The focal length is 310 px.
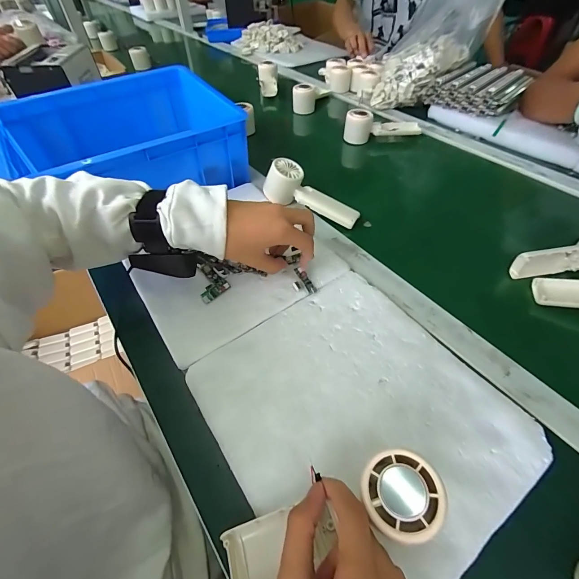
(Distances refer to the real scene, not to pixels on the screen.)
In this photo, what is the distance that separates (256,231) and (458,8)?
2.474 ft

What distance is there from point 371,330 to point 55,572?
33.5cm

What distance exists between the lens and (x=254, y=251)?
34.7 centimetres

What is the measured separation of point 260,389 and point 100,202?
0.243 metres

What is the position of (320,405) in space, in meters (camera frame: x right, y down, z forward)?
(0.030, 0.114, 0.306)

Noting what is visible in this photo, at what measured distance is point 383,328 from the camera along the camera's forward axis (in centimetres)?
35.9

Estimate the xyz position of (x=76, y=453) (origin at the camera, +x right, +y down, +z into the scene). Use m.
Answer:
(-0.160, 0.123, 0.234)

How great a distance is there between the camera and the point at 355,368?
329 mm

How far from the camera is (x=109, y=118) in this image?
0.562 metres

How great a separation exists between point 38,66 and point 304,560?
0.853 m

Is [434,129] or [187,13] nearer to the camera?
[434,129]

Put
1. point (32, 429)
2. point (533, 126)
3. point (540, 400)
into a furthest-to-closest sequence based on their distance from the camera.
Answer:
point (533, 126) → point (540, 400) → point (32, 429)

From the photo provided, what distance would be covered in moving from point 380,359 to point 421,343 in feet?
0.174

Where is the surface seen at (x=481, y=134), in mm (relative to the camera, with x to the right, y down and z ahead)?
(416, -335, 676)

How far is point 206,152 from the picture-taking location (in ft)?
1.593

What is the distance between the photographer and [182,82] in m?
0.578

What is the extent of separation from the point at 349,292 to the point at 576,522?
0.954ft

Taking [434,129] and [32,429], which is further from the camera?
[434,129]

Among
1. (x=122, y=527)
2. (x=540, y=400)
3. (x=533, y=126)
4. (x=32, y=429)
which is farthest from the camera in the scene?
(x=533, y=126)

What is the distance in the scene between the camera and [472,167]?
75.6cm

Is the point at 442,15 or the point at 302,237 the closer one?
the point at 302,237

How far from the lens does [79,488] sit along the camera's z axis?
24.2 centimetres

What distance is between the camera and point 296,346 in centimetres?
34.8
